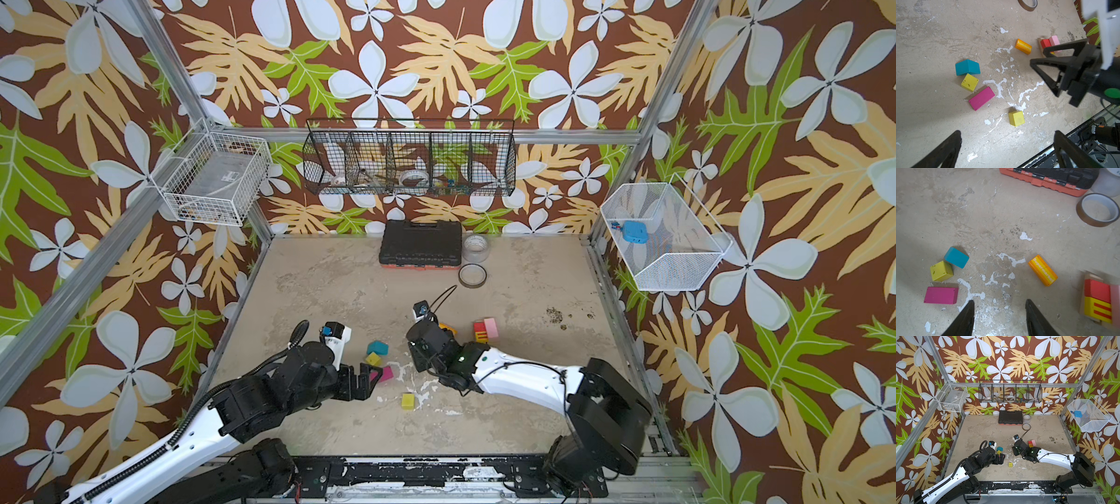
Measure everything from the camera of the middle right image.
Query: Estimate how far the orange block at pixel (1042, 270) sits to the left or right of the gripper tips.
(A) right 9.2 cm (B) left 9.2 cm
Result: (A)
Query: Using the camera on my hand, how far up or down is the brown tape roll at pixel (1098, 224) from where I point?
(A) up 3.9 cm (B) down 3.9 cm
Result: (A)
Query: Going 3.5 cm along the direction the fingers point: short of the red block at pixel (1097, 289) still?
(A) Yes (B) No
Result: (A)
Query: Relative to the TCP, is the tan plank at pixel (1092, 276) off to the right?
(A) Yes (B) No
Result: (A)
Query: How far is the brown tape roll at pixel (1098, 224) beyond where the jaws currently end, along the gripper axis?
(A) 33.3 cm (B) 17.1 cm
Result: (B)
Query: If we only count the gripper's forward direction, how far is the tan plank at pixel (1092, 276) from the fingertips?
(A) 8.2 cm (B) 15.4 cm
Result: (A)
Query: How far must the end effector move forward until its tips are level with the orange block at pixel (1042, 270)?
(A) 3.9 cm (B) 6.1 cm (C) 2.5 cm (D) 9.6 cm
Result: (D)
